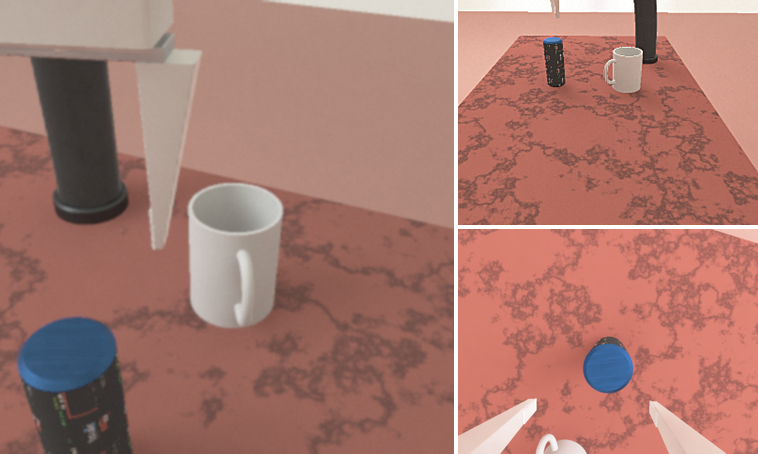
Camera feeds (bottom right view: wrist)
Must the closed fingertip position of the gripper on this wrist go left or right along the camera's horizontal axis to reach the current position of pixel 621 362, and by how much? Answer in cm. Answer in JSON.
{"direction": "right", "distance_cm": 2.4}

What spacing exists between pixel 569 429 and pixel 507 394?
0.399ft

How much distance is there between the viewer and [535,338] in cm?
35.2

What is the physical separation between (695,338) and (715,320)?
0.141 feet

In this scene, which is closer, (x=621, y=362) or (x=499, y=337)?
(x=621, y=362)

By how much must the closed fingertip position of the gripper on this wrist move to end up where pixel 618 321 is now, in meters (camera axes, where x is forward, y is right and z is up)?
(0.194, 0.029, 0.079)

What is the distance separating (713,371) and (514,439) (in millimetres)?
358

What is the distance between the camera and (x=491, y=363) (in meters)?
0.356

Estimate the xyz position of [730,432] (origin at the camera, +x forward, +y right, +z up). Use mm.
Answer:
(360, 209, -156)

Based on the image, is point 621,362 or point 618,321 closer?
point 621,362

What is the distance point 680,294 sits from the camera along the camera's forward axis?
1.124 ft

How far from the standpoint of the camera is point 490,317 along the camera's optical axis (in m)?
0.350

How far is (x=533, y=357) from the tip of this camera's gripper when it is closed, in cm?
23.2

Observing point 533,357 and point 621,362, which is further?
point 533,357

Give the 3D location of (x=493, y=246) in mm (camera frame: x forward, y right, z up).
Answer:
(341, -184, 153)

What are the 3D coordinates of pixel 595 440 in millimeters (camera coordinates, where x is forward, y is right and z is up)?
(365, -21, -171)

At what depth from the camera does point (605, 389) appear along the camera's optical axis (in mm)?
220

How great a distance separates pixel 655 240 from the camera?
0.336 meters

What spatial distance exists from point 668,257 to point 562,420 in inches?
12.64

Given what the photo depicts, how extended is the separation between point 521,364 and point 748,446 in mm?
409

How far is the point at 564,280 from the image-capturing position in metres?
0.343

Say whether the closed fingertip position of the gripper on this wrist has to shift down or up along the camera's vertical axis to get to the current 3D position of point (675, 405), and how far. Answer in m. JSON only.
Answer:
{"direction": "down", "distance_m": 0.062}

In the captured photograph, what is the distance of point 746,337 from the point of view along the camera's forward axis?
0.347m

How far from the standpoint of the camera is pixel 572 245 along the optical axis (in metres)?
0.339

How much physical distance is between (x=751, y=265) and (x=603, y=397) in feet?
1.052
